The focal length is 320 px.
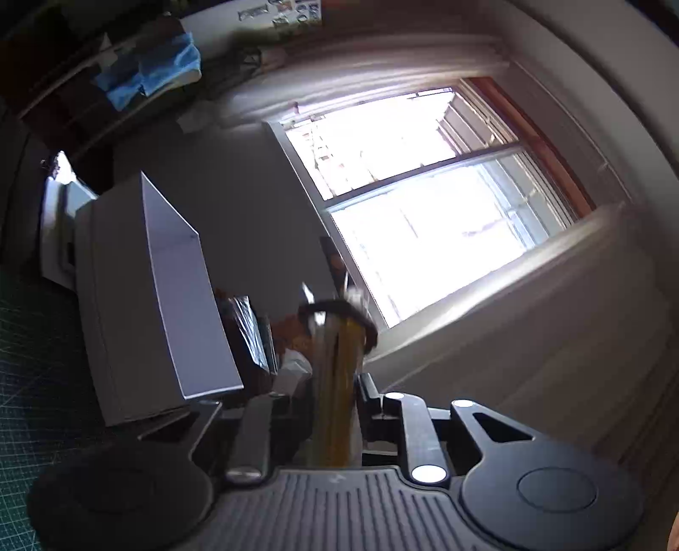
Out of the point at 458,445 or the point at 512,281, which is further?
the point at 512,281

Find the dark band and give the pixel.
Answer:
(340, 310)

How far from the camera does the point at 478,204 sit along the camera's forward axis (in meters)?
1.379

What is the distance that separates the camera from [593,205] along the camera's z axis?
1.240m

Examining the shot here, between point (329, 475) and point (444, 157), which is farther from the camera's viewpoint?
point (444, 157)

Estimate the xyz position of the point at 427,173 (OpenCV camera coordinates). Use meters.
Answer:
(0.418, -0.625, 1.334)

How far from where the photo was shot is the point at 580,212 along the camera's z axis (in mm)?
1306

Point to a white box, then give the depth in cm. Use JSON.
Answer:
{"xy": [149, 297], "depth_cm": 28.6}

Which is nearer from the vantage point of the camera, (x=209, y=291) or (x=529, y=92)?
(x=209, y=291)

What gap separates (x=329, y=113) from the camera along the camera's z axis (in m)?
1.362

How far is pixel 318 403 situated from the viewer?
0.356 feet

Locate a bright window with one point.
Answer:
[424,203]

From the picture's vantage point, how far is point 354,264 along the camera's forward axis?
1134 millimetres

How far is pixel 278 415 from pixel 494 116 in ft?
6.912

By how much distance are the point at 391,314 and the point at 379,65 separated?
1223mm

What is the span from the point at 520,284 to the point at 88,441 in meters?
1.118

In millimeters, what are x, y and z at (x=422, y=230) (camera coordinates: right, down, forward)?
(367, -332, 1303)

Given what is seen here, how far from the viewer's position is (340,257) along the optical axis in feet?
3.553

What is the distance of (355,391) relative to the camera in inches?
4.43

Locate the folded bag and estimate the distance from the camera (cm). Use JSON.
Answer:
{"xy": [337, 381], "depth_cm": 11.2}

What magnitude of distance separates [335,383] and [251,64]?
5.125ft
